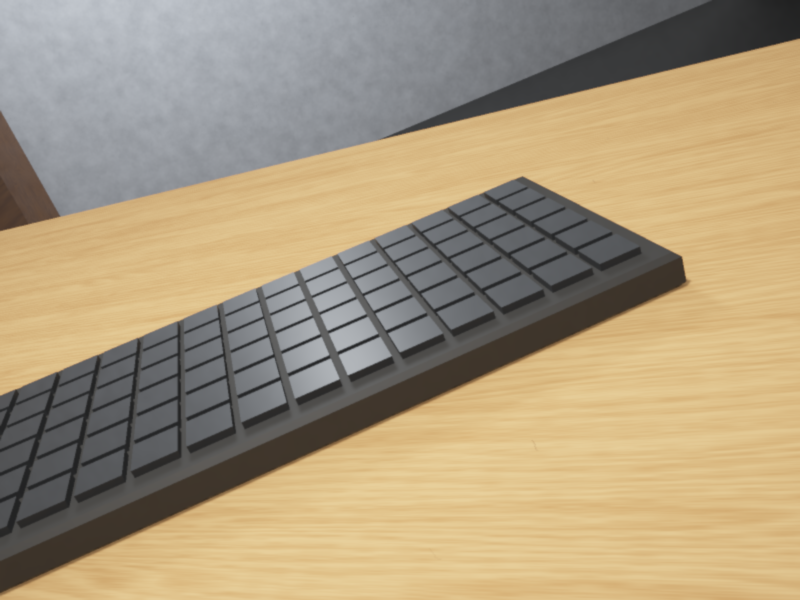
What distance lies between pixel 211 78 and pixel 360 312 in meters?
3.029

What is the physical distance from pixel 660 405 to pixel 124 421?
186 mm

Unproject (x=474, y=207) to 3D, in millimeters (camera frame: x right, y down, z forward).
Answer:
(34, -43, 348)

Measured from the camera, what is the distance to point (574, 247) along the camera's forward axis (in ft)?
0.917

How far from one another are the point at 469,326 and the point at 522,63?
11.272ft

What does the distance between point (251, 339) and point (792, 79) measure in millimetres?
322

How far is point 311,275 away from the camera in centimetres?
34.0

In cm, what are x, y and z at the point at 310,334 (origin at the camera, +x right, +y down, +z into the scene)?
(-3.4, 1.3, 28.7)

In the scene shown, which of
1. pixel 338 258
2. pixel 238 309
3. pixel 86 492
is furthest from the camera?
pixel 338 258

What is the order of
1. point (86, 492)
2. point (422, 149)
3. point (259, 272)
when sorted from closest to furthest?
point (86, 492), point (259, 272), point (422, 149)

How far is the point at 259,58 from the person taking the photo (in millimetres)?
3111

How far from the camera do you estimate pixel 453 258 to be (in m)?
0.306

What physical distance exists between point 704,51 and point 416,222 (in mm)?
2980

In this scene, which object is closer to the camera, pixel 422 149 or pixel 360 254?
pixel 360 254

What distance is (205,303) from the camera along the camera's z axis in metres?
0.400

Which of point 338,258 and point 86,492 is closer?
point 86,492

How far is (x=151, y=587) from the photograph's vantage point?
21.7 cm

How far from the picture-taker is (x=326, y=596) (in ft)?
0.631

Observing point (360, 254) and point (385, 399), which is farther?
point (360, 254)

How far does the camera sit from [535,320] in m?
0.252

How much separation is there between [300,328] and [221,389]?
1.59 inches

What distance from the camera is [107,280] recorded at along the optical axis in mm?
494

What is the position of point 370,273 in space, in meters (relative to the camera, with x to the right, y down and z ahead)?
(-0.012, -0.011, 0.320)
